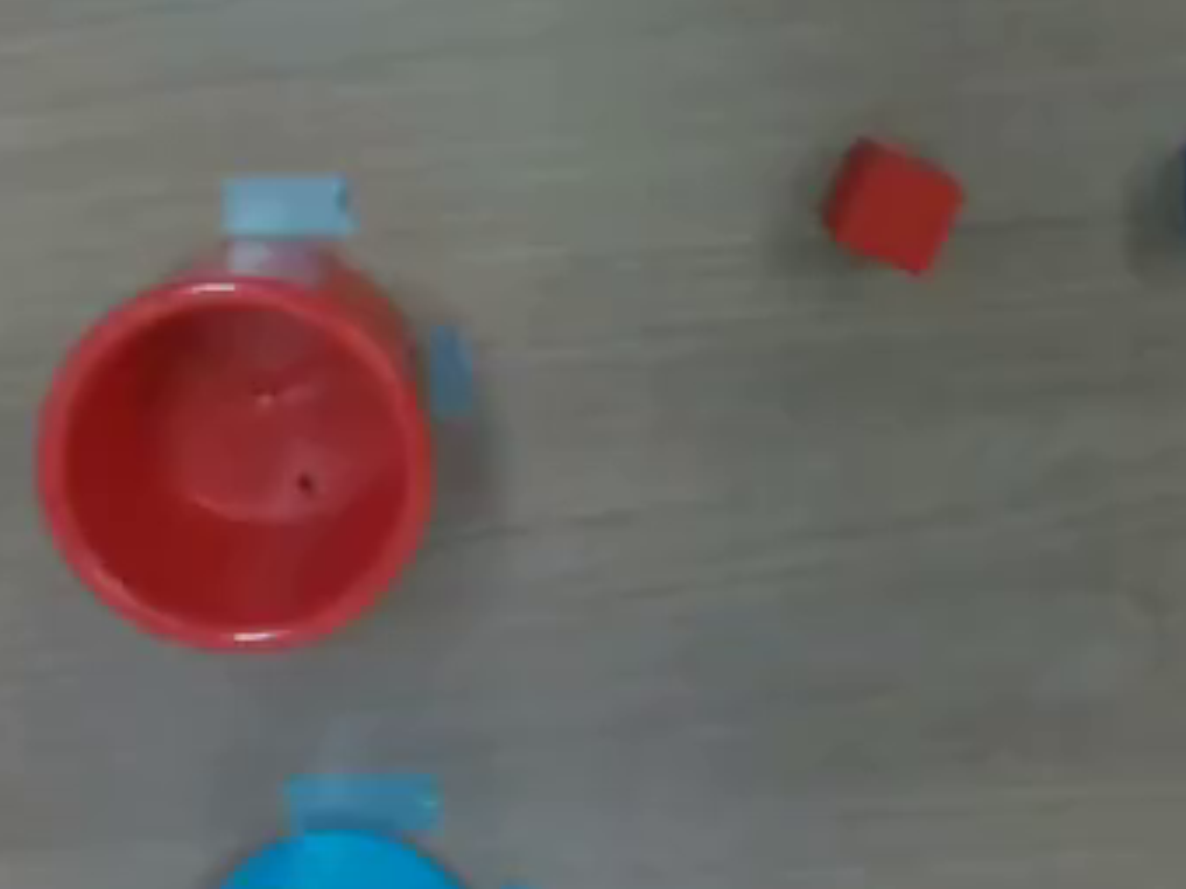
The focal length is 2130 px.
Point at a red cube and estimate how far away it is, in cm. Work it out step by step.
Pixel: (886, 211)
Endpoints: (833, 182), (945, 231)
Span in the image = √((945 - 833)² + (231 - 182)²) = 122 px
Actual span ≈ 3.1 cm
Depth = focal length × actual span / span in the image = 2130 × 3.1 / 122 = 54.1 cm
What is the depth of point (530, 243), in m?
0.57
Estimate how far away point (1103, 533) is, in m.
0.59
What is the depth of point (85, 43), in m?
0.56
